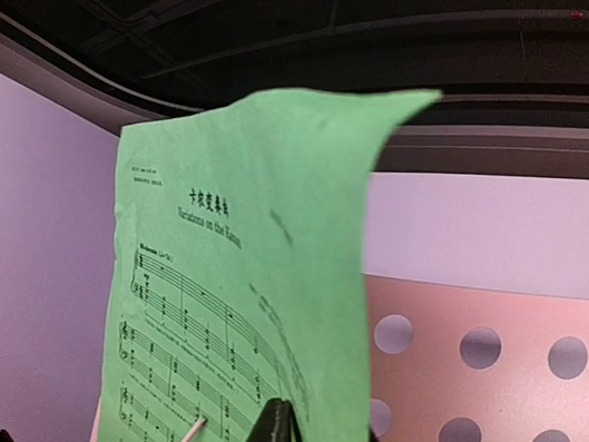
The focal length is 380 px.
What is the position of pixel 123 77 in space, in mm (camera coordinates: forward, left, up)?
(2940, 1524, 1256)

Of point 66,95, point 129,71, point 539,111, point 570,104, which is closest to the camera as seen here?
point 570,104

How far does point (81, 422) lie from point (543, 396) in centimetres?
86.9

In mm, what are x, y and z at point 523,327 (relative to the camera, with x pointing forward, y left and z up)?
(148, -106, -50)

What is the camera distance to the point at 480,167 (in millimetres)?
2416

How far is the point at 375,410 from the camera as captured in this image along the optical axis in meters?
0.163

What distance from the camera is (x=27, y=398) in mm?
559

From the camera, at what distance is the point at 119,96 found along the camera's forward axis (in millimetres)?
2932

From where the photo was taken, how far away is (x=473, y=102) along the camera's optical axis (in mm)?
2131

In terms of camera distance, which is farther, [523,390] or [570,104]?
[570,104]

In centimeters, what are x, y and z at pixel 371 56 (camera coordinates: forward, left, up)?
(250.7, -54.9, 118.6)

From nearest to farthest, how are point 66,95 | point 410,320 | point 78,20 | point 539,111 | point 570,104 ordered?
1. point 410,320
2. point 570,104
3. point 539,111
4. point 78,20
5. point 66,95

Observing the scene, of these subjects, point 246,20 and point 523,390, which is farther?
point 246,20

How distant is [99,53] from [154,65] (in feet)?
1.703

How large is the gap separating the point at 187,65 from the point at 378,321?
3.114 meters

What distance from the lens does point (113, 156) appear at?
28.18 inches

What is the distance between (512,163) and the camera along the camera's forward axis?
2285 mm

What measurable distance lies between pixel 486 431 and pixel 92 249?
749mm

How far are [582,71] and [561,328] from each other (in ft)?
8.234

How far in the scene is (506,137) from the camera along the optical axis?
223.4 centimetres

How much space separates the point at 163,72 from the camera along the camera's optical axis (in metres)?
2.946

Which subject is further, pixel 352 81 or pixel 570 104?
pixel 352 81

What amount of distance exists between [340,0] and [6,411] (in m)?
2.629
